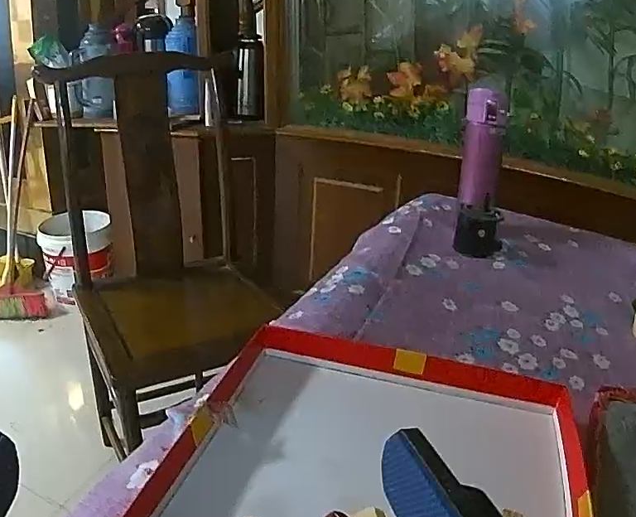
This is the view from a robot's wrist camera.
Operator: How much deeper does the surface at (154, 351) sit in the image than the surface at (271, 384) (metres)?
Robot: Estimated 0.49 m.
Operator: Depth to the surface at (16, 396), please. Use metres.
Robot: The camera is 1.36 m from the surface at (16, 396).
Operator: Compare the depth of the surface at (474, 313) and the surface at (20, 307); which is closer to the camera?
Robot: The surface at (474, 313) is in front.
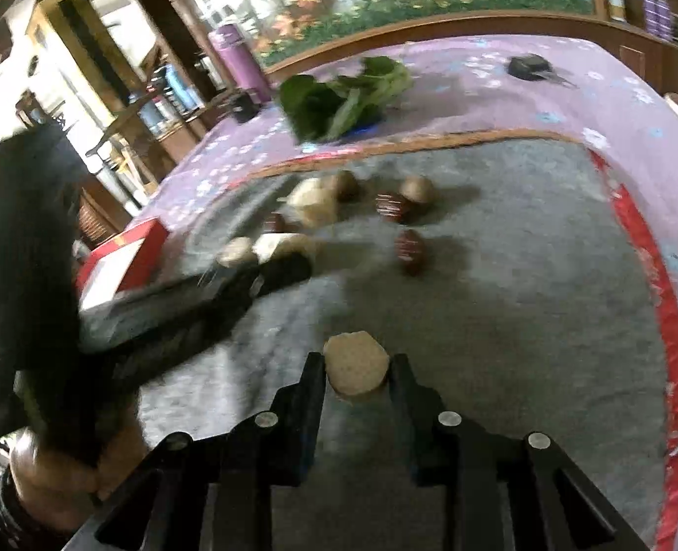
Operator: How much deeper does the surface at (259, 56) sit in the image than the surface at (550, 136) (metres)?
Robot: Estimated 1.02 m.
Operator: Depth to the surface at (507, 337), please. Use metres.
Robot: The camera is 0.12 m from the surface at (507, 337).
Operator: Compare the depth of the surface at (570, 452) and the surface at (477, 146); which is closer to the camera?
Robot: The surface at (570, 452) is in front.
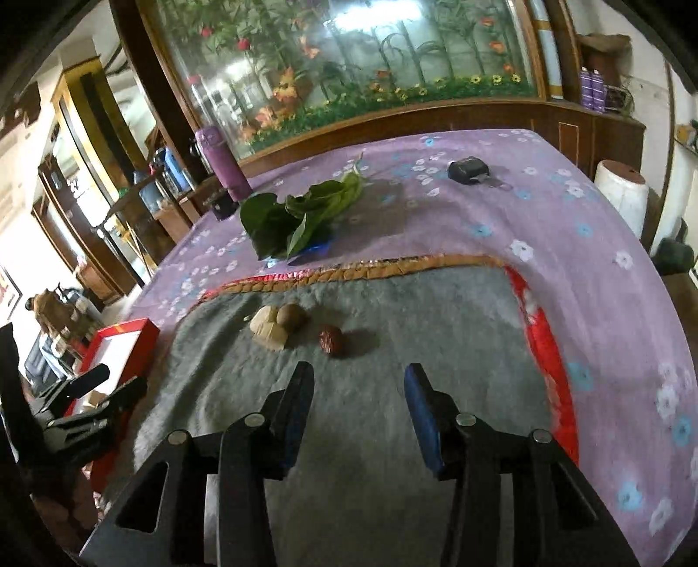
Operator: How much deeper does the surface at (171, 145) sit in the image than the surface at (276, 433) (metres)?
Robot: Estimated 1.10 m.
Operator: Depth to the surface at (395, 94), please. Use metres.
Robot: The camera is 0.98 m from the surface at (395, 94).
Operator: Compare the depth of the surface at (207, 149) and the surface at (420, 315); which is closer to the camera?
Robot: The surface at (420, 315) is in front.
